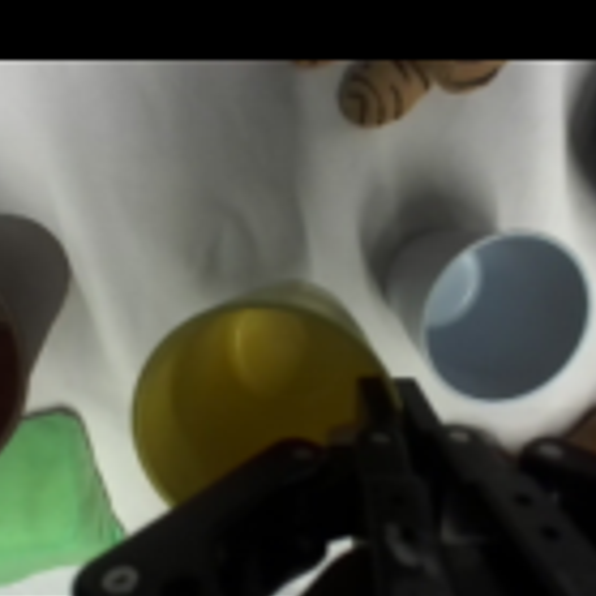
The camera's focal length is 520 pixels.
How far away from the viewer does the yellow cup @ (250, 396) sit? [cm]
I'd estimate 20.9 centimetres.
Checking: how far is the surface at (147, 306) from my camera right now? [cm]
Roughly 28.1 centimetres from the viewpoint.
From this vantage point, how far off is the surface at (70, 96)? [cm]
About 25.4 centimetres.
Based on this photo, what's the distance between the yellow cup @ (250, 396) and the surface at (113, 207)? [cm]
About 12.7 centimetres.
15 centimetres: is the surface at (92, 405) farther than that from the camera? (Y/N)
Y
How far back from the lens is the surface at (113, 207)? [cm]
26.7 centimetres.
